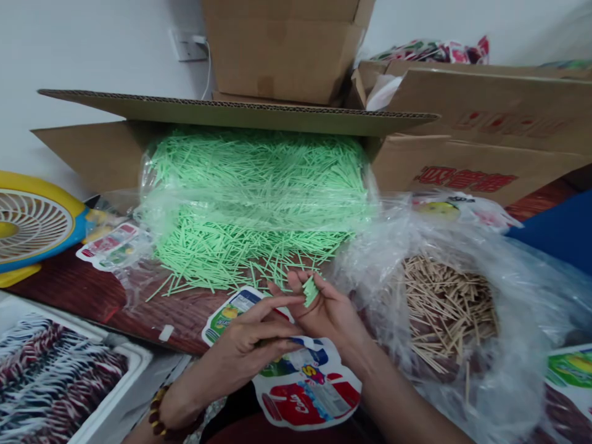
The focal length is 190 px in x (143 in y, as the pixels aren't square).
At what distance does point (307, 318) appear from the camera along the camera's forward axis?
260 millimetres

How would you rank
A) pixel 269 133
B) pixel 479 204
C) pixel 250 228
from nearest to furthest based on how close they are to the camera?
pixel 250 228, pixel 269 133, pixel 479 204

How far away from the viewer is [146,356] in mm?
369

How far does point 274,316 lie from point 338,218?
27.7cm

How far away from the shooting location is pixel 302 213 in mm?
414

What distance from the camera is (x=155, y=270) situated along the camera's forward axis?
37.0 cm

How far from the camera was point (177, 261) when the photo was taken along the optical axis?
1.302 feet

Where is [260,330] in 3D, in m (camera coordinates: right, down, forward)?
(-0.038, 0.149, 0.197)

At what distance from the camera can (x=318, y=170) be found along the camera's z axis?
476mm

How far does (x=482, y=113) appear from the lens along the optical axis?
17.09 inches

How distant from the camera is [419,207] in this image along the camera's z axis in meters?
0.582

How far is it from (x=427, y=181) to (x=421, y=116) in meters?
0.444

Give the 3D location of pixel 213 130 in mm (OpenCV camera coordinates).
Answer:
(-206, -300, 463)

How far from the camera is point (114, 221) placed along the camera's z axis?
0.465 metres

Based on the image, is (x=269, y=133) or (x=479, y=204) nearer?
(x=269, y=133)

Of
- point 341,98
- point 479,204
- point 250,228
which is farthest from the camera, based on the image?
point 341,98

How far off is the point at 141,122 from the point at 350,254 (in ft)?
1.823

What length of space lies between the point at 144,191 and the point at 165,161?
0.337 feet

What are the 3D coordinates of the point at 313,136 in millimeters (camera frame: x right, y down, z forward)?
(41, -277, 485)

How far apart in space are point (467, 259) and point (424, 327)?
218 mm

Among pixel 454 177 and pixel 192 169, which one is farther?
pixel 454 177

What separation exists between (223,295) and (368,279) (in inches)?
11.58
